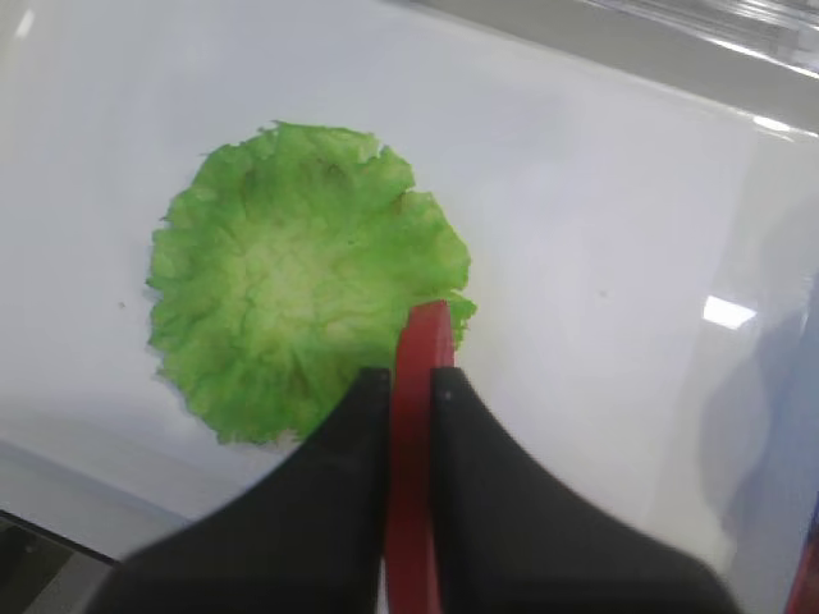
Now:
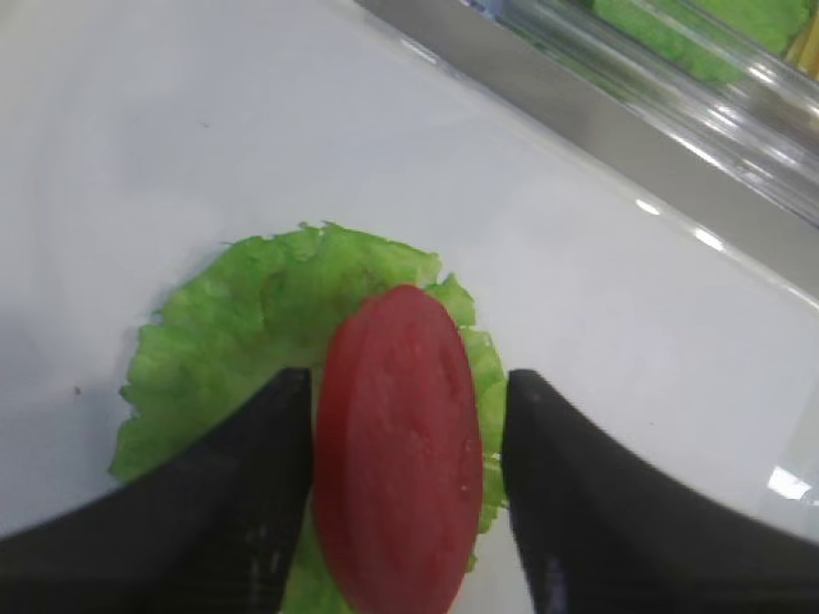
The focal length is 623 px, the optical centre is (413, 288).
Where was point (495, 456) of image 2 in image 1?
[454, 291]
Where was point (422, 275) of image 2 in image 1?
[364, 153]
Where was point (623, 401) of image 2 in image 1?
[566, 236]
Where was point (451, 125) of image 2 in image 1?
[380, 34]
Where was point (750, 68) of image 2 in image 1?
out of view
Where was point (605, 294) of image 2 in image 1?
[537, 149]
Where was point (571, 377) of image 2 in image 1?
[517, 224]
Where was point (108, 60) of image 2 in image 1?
[99, 41]
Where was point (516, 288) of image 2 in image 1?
[457, 159]
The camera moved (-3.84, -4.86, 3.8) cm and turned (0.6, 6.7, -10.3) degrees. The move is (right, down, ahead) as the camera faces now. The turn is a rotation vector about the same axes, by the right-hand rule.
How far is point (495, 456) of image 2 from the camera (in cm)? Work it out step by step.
In image 1: (454, 291)
Lens distortion: small
With the camera's turn undone = (454, 291) rotated by (-0.6, -6.7, 10.3) degrees = (380, 298)
Disparity in y = 298 − 456 = -158 px
Pixels from centre = 298 − 288 = 10 px
Depth = (focal length × move down − pixels from centre × move ahead) / disparity = (623 × (-4.86) − 10 × 3.8) / (-158) = (-3027.78 − 38) / (-158) = -3065.78 / (-158) = 19.4 cm
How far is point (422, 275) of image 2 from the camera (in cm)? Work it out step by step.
In image 1: (364, 153)
Lens distortion: small
With the camera's turn undone = (364, 153) rotated by (-0.6, -6.7, 10.3) degrees = (315, 145)
Disparity in y = 145 − 275 = -130 px
Pixels from centre = 145 − 288 = -143 px
Depth = (focal length × move down − pixels from centre × move ahead) / disparity = (623 × (-4.86) − (-143) × 3.8) / (-130) = (-3027.78 − (-543.4)) / (-130) = -2484.38 / (-130) = 19.1 cm
